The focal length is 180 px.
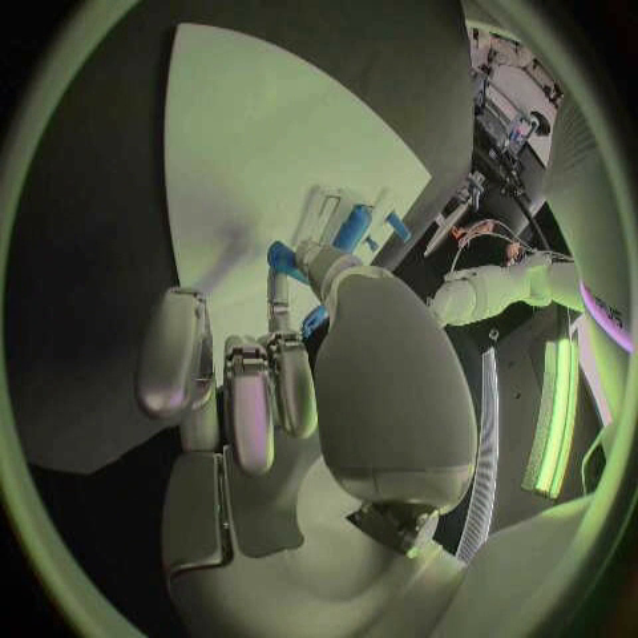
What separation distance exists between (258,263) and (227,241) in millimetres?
43

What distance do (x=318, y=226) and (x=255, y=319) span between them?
127 millimetres

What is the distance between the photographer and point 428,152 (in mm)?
190

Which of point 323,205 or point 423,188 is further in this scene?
point 423,188

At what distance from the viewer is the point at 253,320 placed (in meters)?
0.22

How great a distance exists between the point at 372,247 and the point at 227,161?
225mm

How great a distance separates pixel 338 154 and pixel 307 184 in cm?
3.2

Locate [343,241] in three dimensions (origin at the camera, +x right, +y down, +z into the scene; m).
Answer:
(0.030, -0.064, 0.176)

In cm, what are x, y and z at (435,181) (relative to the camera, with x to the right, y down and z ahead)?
(26.1, -23.7, 29.0)

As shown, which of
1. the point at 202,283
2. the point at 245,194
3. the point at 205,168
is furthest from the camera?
the point at 202,283

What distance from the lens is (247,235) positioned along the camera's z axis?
0.13 m

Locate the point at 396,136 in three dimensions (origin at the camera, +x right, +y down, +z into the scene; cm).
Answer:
(8.4, -14.9, 13.5)

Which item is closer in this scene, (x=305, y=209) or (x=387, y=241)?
(x=305, y=209)

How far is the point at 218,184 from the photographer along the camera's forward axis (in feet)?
0.27

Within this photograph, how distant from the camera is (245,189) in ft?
0.32

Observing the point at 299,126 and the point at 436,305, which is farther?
the point at 436,305

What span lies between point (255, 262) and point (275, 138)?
88mm

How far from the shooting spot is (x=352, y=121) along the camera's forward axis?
0.331ft

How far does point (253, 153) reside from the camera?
0.08 metres

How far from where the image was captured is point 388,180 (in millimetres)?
185

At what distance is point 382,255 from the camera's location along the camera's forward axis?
0.44 meters

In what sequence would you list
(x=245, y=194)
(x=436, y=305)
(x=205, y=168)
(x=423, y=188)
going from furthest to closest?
(x=436, y=305) → (x=423, y=188) → (x=245, y=194) → (x=205, y=168)

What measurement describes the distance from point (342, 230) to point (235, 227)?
0.10 metres
